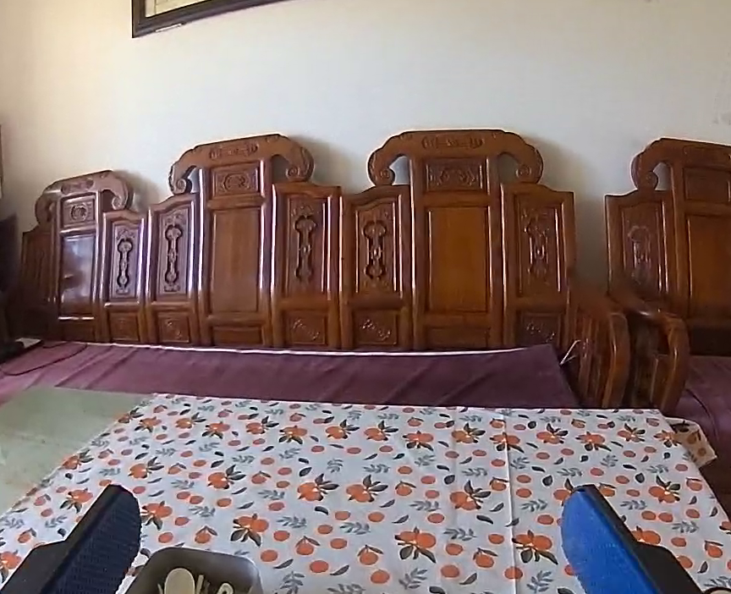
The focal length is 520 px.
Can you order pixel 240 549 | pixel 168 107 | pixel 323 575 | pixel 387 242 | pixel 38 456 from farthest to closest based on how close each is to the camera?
1. pixel 168 107
2. pixel 387 242
3. pixel 38 456
4. pixel 240 549
5. pixel 323 575

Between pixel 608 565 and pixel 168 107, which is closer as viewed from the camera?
pixel 608 565

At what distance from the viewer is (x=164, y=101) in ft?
5.573

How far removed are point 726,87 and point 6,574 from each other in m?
2.082

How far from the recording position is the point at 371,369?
4.525 feet

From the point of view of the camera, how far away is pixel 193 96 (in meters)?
1.676

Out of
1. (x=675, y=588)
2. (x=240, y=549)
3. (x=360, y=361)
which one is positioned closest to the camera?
(x=675, y=588)

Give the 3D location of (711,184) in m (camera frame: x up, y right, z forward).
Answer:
(0.372, 1.068, 1.331)

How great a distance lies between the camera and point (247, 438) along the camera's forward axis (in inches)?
32.28

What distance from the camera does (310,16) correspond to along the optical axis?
1538 mm

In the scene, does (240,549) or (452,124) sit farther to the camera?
(452,124)

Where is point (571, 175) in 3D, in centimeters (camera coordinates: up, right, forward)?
(38.0, 62.6, 147.9)

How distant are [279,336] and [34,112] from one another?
1.500 metres

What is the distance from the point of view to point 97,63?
1.716 m

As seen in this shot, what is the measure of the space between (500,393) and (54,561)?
1.167 m

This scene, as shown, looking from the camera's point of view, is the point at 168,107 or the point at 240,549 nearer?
the point at 240,549

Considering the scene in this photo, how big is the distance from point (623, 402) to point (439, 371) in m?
0.515

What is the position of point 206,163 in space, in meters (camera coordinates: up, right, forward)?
(0.459, -0.531, 1.673)

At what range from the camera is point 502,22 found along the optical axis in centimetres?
142.3

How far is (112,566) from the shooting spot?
0.091 meters

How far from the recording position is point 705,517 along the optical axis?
0.521m

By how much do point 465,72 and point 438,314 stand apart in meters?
0.752

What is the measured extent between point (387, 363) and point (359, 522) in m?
0.816
